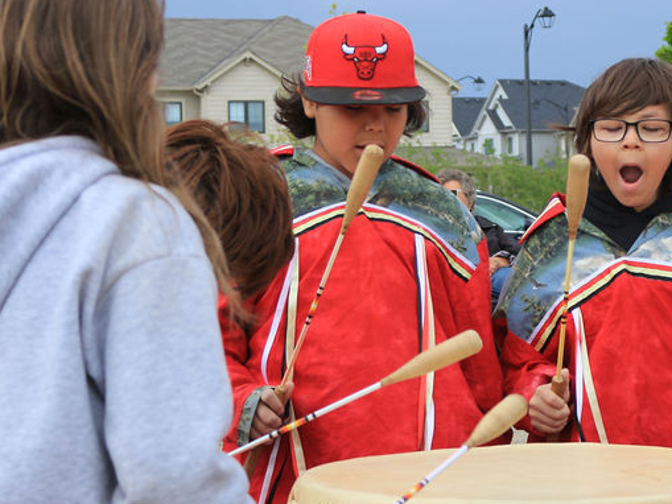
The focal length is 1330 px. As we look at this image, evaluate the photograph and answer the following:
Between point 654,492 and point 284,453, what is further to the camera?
point 284,453

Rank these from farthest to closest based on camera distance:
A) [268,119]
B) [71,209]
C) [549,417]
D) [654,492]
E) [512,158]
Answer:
[268,119] > [512,158] > [549,417] > [654,492] > [71,209]

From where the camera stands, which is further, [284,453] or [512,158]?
[512,158]

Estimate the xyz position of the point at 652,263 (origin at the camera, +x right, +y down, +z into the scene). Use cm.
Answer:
(77, 3, 322)

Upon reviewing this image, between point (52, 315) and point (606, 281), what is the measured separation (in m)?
2.05

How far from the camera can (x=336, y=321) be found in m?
3.14

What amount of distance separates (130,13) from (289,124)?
2.03 metres

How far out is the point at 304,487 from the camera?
245cm

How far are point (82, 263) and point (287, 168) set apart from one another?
1.94 m

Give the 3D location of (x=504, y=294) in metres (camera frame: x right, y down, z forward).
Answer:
(0.44, 0.11, 3.45)

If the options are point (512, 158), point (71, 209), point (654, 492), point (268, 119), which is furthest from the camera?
point (268, 119)

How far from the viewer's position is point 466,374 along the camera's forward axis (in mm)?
3242

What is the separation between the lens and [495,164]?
2281 cm

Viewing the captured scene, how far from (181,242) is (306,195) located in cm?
177

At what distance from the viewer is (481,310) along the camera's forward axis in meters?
3.28

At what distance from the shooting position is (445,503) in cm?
221

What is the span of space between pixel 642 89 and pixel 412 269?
0.73 metres

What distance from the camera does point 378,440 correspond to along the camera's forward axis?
10.1ft

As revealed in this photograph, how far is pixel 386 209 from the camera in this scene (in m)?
3.27

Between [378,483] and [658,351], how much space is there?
1032mm

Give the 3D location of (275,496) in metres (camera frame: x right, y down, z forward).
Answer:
(-0.14, 0.57, 3.09)

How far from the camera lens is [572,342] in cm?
325

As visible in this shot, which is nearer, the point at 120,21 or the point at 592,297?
the point at 120,21
